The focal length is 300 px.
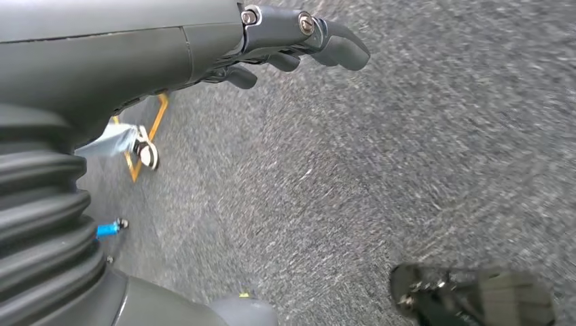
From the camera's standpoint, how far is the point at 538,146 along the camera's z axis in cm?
47.9

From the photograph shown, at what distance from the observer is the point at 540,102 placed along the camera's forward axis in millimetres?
480

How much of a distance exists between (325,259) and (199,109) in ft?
2.748

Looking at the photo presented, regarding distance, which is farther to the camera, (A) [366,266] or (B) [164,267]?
(B) [164,267]

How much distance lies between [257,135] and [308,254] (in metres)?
0.414

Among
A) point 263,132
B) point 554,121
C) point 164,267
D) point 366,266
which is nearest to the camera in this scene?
point 554,121

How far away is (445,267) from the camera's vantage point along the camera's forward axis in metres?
0.564

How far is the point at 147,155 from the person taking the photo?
148.4 centimetres

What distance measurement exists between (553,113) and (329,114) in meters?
0.447

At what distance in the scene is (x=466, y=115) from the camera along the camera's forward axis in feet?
1.818

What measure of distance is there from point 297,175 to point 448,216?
15.86 inches

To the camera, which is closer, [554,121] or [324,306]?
[554,121]

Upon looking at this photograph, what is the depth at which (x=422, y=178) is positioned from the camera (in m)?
0.605

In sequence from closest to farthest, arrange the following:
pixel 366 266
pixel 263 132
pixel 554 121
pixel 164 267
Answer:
1. pixel 554 121
2. pixel 366 266
3. pixel 263 132
4. pixel 164 267

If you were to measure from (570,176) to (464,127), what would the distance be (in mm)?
171

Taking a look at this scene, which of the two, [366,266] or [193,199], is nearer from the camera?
[366,266]

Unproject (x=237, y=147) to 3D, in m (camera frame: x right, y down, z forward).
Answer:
(-0.179, -0.063, 1.051)

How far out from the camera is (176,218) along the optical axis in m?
1.343

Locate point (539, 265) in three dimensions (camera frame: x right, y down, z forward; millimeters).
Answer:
(406, 162, 469)

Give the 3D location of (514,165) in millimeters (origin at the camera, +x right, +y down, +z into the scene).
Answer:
(389, 0, 499)

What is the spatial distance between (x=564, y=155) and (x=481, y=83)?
0.175 metres

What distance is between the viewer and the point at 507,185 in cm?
50.5

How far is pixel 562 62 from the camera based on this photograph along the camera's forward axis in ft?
1.524
